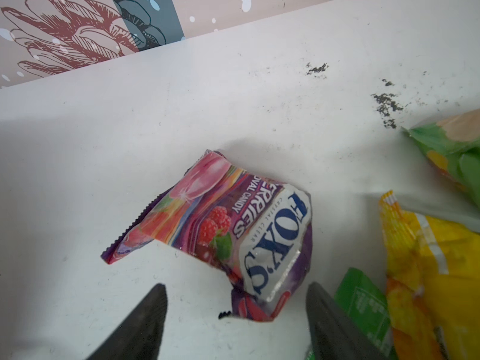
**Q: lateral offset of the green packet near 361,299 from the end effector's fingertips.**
Close to 0.08 m right.

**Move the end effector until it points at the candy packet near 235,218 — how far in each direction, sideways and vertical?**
The offset is 0.00 m left and 0.02 m up.

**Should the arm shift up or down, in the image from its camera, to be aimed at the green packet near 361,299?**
Direction: down.

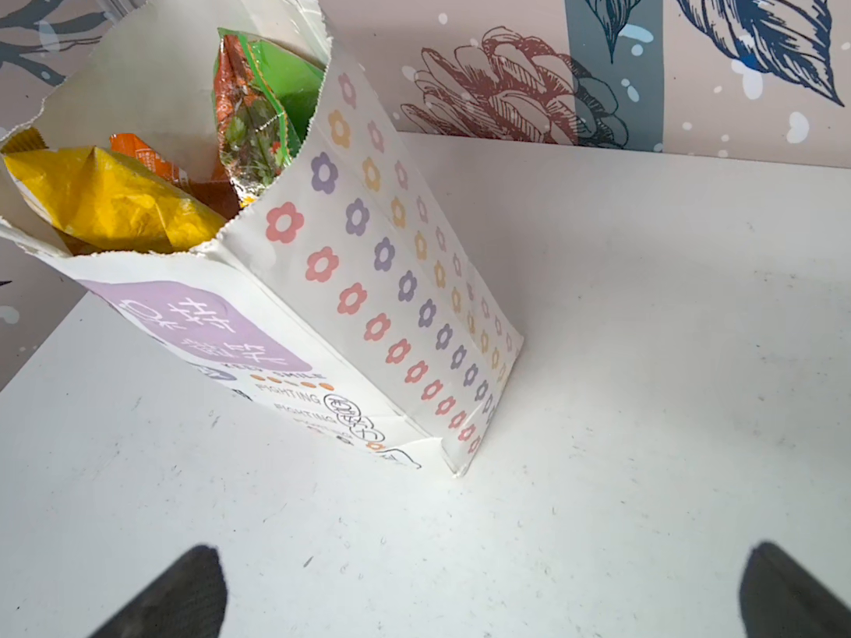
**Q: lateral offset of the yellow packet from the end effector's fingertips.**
Close to 0.18 m left.

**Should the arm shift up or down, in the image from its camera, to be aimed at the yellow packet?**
Direction: up.

